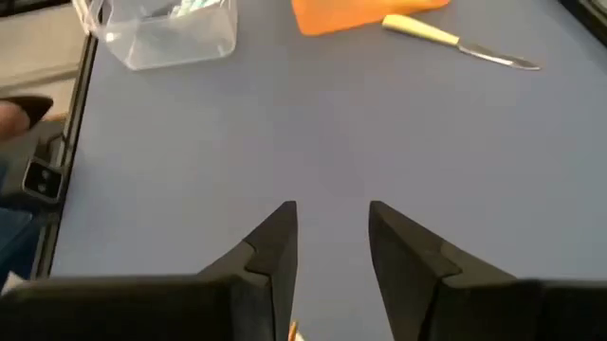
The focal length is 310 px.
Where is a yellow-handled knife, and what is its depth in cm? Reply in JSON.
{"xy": [399, 23], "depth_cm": 44.6}
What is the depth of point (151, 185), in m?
0.380
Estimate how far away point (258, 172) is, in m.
0.371
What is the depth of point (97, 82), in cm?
48.9
